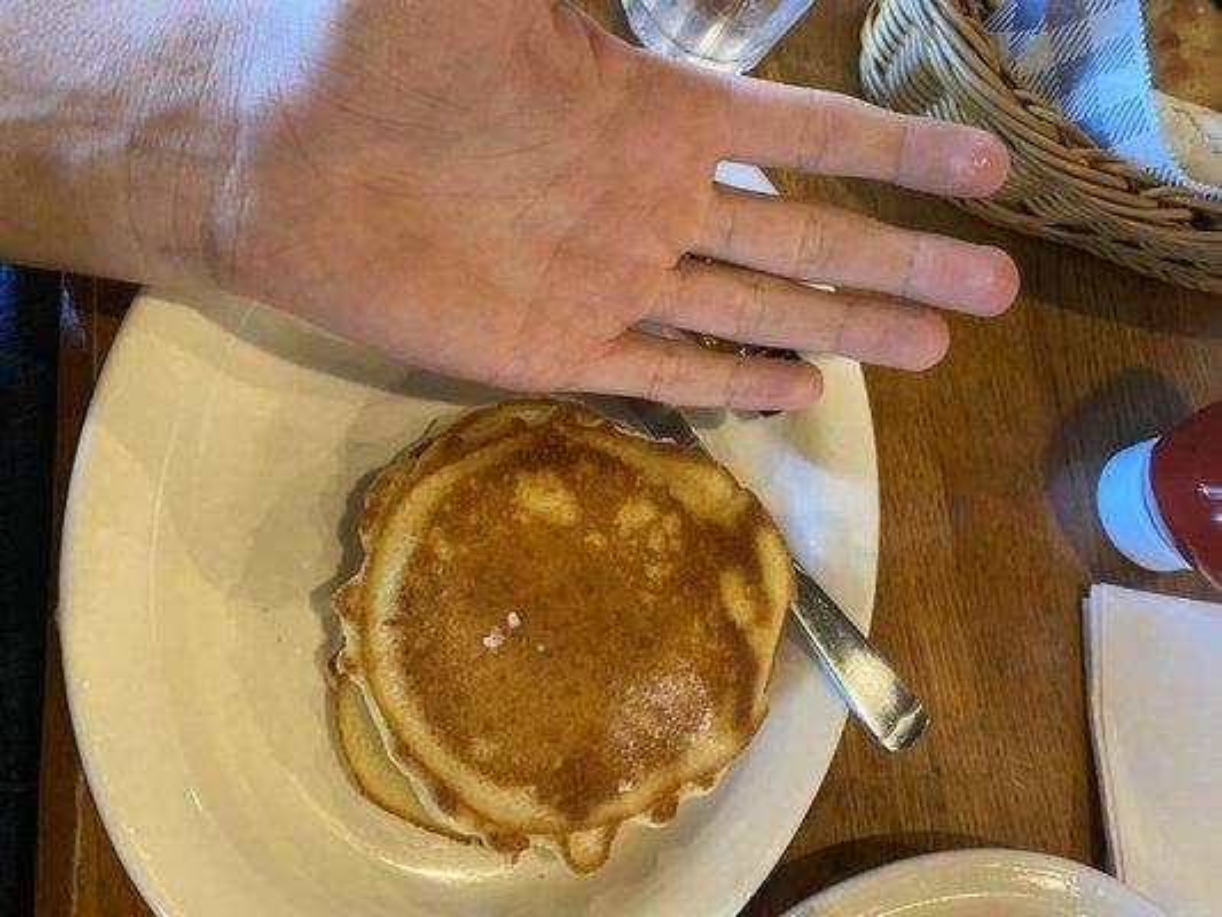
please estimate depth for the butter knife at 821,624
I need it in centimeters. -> 55.3 centimeters
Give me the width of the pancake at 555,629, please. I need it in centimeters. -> 13.7 centimeters
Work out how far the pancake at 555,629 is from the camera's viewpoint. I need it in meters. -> 0.525 meters
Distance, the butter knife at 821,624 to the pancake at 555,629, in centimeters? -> 8.5 centimeters
